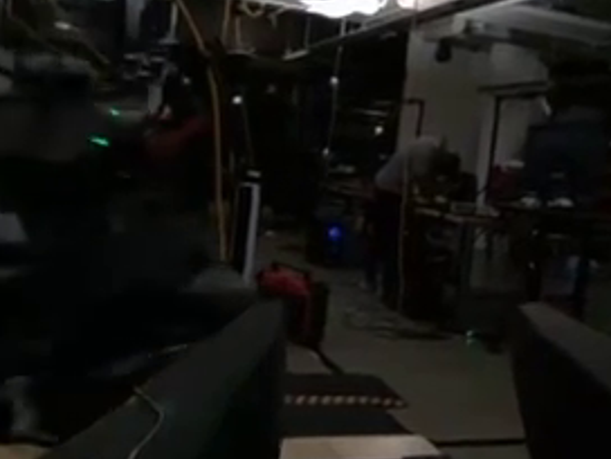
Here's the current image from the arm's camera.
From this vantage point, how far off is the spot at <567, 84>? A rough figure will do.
545 cm
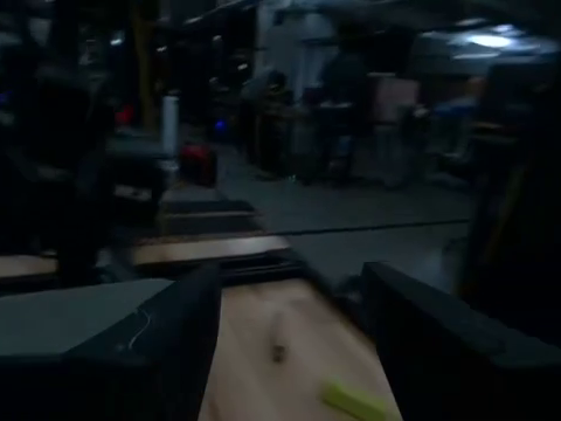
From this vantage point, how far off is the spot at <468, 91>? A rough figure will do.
499 cm
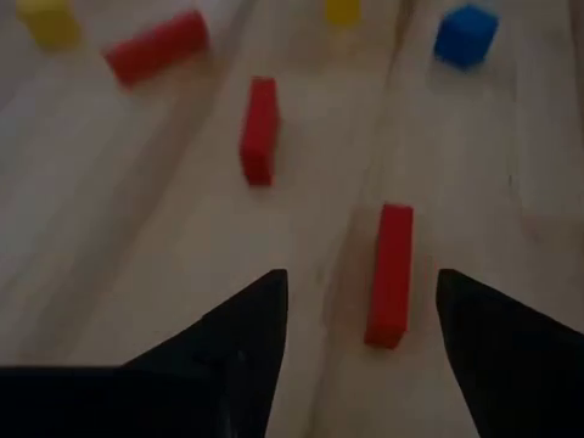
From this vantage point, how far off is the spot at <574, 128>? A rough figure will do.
24 cm
